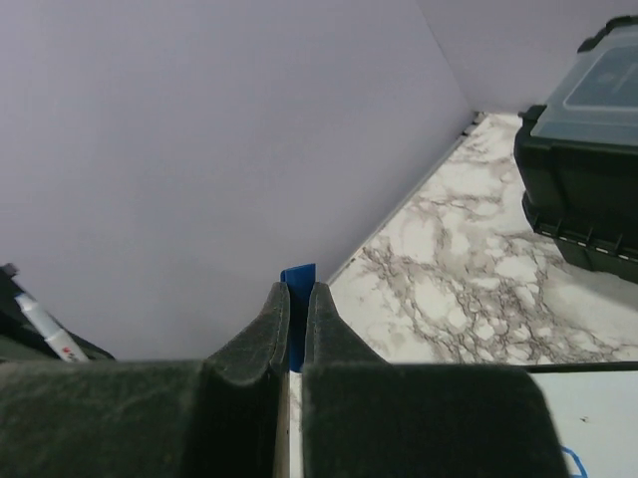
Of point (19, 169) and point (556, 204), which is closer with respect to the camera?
point (556, 204)

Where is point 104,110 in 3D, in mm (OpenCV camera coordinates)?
(-300, -181, 535)

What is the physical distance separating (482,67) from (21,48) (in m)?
0.685

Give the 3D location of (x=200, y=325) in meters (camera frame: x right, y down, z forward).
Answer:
(-0.224, 0.156, 0.724)

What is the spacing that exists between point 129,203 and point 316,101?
0.342 metres

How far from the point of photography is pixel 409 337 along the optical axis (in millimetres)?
565

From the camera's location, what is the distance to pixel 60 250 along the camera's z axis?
0.579 m

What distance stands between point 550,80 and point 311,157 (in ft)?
1.287

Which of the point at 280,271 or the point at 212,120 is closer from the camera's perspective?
the point at 212,120

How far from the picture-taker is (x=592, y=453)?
0.247 m

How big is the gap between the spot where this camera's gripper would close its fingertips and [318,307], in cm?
3.6

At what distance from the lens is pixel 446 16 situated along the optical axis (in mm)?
645

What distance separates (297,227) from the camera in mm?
731

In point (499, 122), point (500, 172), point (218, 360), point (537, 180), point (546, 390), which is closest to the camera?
point (218, 360)

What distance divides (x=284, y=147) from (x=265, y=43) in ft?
0.531

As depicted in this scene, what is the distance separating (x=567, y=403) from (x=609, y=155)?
0.627ft

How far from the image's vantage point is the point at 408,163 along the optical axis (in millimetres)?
781

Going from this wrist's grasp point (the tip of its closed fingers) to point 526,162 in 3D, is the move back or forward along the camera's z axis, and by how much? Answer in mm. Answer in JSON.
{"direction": "forward", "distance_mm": 225}

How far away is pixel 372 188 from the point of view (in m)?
0.767

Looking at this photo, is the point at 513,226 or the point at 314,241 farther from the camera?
the point at 314,241

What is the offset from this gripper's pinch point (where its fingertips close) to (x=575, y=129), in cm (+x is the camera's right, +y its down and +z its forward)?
(22.3, -11.5, 18.2)

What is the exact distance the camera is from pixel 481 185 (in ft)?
2.130

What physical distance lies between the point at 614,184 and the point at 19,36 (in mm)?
658

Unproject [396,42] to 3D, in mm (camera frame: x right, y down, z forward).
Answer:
(130, -347, 678)

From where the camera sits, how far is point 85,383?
1.31 inches

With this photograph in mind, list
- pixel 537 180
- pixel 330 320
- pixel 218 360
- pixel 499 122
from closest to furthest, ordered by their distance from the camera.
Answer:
pixel 218 360, pixel 330 320, pixel 537 180, pixel 499 122

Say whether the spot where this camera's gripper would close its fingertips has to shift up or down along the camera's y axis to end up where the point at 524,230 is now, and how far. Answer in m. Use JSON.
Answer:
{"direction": "up", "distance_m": 0.035}
